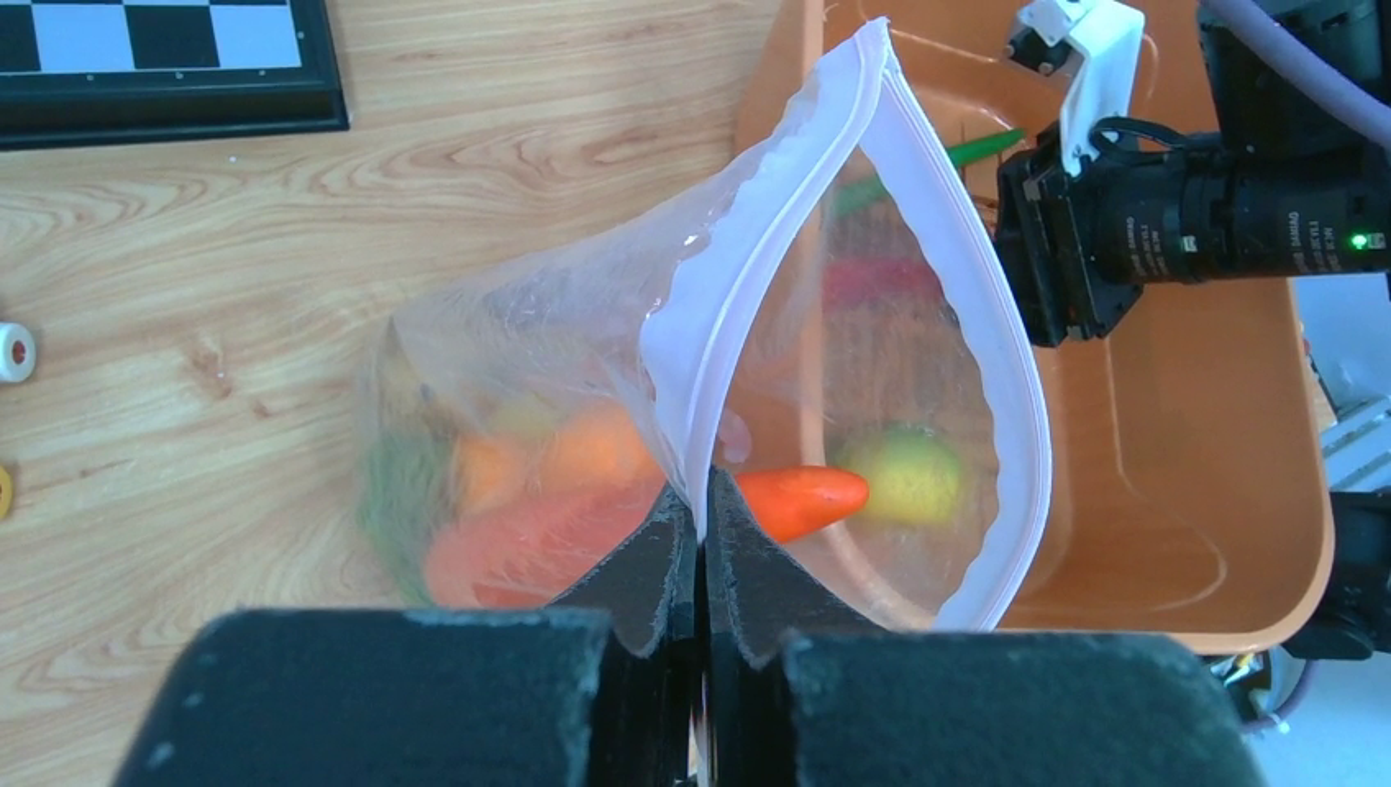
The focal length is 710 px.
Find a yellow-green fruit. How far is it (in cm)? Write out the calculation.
Pixel: (901, 459)
Opposite edges: (900, 428), (900, 523)
Size in the image = 523 - 428 = 95 px
Actual size ~ 2.6 cm
Distance from the camera = focal length * actual size / size in the image = 710 * 2.6 / 95 = 19.4 cm
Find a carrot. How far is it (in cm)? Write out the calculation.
Pixel: (799, 499)
Opposite edges: (801, 466), (807, 533)
Size in the image = sqrt((807 - 801)**2 + (533 - 466)**2) = 67 px
Actual size ~ 1.9 cm
Distance from the camera = focal length * actual size / size in the image = 710 * 1.9 / 67 = 20.1 cm
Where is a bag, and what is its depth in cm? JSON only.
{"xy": [693, 295], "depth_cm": 11.9}
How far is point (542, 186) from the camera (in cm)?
42.6
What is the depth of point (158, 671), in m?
0.32
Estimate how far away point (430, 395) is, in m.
0.38
